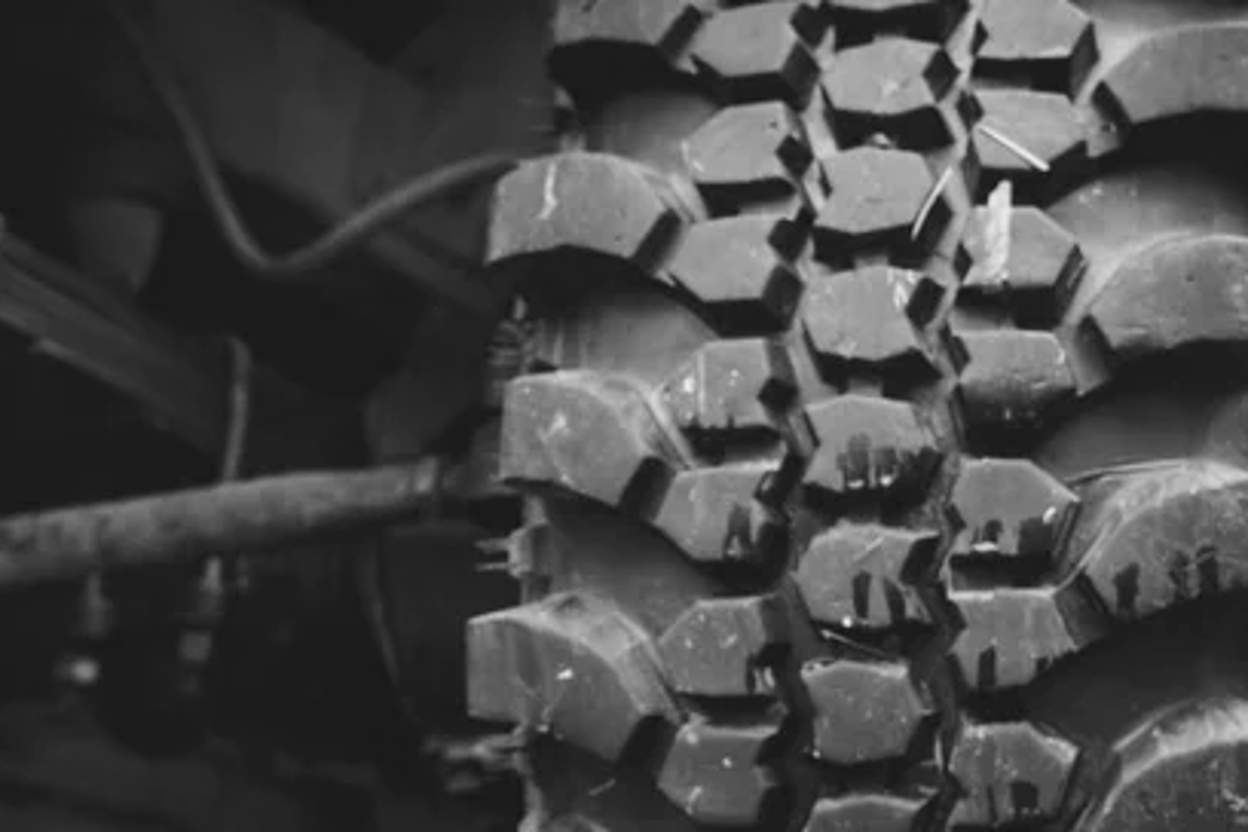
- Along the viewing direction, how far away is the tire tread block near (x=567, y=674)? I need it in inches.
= 42.7
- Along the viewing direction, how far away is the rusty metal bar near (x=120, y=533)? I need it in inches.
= 55.3
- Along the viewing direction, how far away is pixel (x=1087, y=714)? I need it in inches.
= 41.1
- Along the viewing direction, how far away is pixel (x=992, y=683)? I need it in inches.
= 40.7
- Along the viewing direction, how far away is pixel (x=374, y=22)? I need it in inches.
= 61.0
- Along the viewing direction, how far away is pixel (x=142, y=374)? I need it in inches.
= 57.7
